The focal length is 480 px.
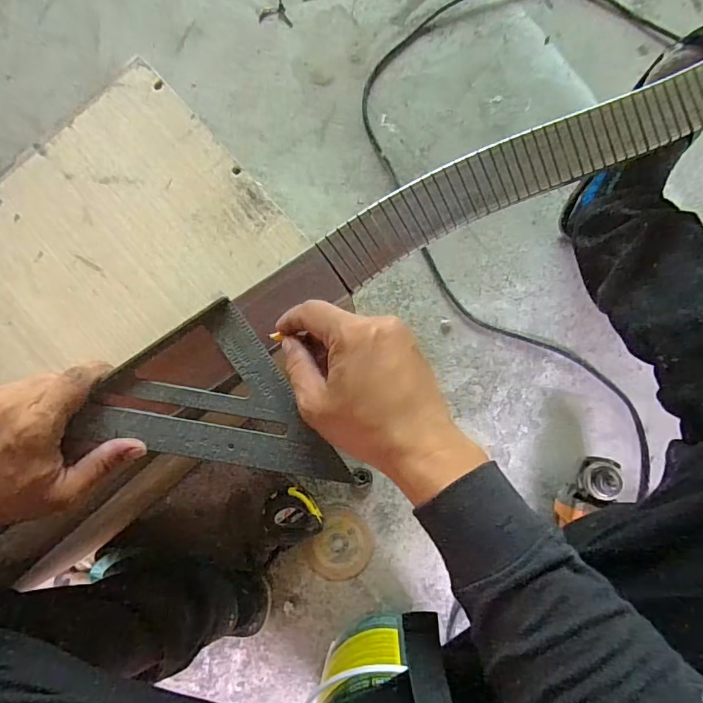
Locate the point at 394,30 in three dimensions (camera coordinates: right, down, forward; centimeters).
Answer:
(6.2, -46.3, 69.2)

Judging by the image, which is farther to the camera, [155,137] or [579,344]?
[579,344]

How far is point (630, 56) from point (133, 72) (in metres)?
0.644

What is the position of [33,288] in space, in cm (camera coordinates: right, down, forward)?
(-29.3, -5.8, 44.2)

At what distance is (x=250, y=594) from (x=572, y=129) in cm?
62.9

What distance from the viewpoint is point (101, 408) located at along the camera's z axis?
0.376 metres

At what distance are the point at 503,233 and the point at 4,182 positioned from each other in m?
0.578

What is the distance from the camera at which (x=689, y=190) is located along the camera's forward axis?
0.652 metres

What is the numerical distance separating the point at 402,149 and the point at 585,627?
24.52 inches

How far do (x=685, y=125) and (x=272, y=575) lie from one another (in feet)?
2.196

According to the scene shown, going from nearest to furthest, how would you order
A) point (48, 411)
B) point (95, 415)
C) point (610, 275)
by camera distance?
point (48, 411), point (95, 415), point (610, 275)

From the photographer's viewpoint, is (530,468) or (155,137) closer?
(155,137)

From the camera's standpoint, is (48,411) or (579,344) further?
(579,344)

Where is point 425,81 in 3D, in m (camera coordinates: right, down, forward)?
(0.105, -0.383, 0.681)

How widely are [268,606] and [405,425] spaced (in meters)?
0.480

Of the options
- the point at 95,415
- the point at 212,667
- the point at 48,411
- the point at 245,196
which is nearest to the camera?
the point at 48,411

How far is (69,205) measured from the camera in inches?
17.55

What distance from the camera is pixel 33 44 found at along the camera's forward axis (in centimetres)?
71.3

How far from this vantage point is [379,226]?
0.386 m

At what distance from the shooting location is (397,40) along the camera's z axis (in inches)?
27.22

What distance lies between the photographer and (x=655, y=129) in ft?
1.306

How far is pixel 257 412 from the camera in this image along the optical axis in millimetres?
381

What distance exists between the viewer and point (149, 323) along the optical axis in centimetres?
43.6
